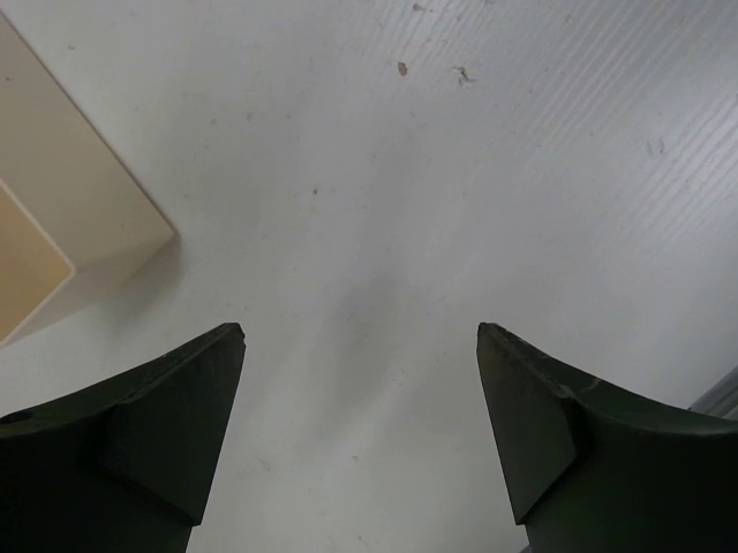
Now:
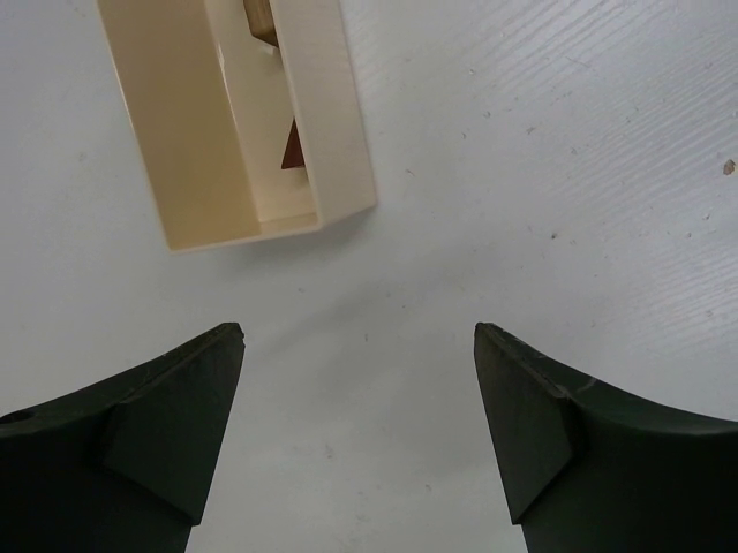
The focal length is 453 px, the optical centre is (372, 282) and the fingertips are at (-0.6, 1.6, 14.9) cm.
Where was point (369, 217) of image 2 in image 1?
[179, 248]
